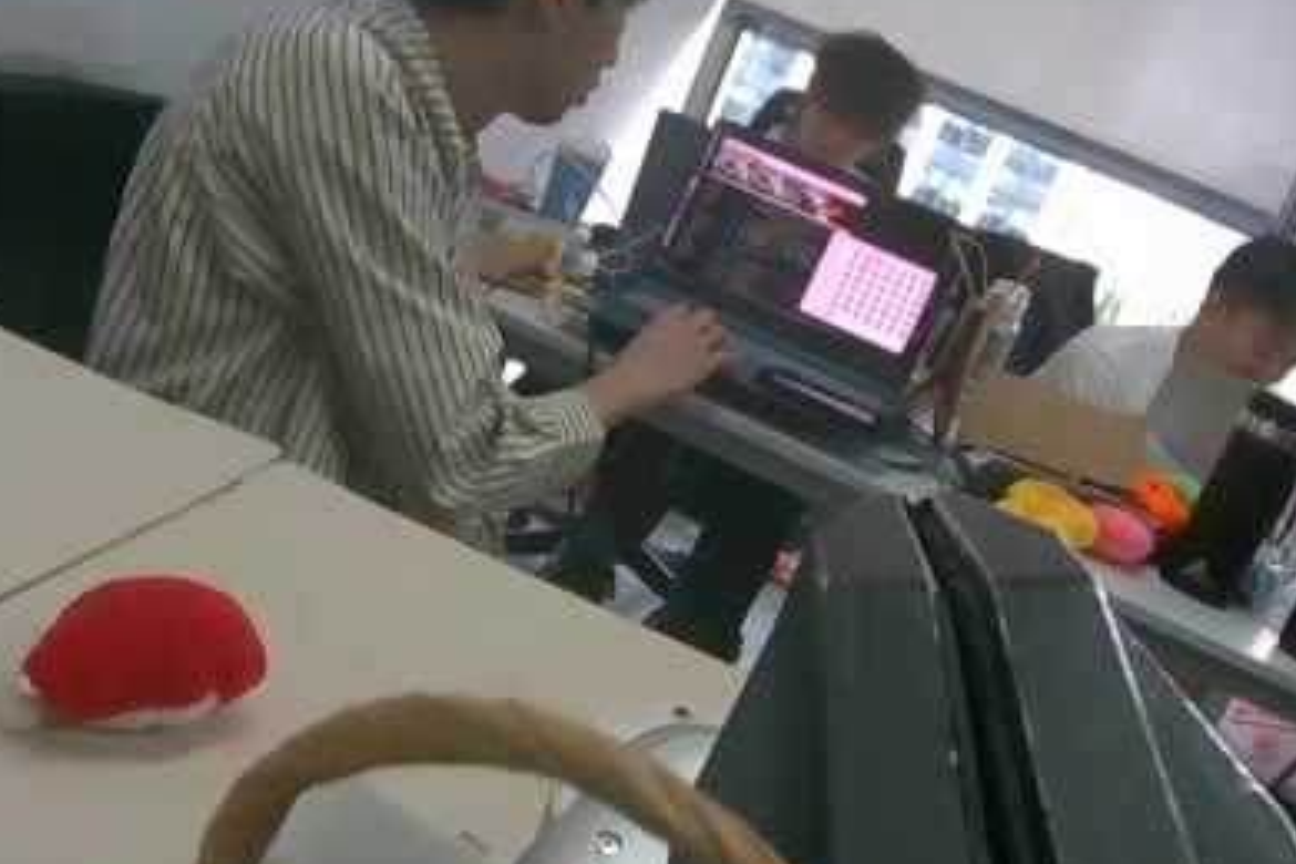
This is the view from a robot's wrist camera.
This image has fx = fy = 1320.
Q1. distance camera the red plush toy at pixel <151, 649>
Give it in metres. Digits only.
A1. 0.442

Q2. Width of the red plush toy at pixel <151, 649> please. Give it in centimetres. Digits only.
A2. 5.1

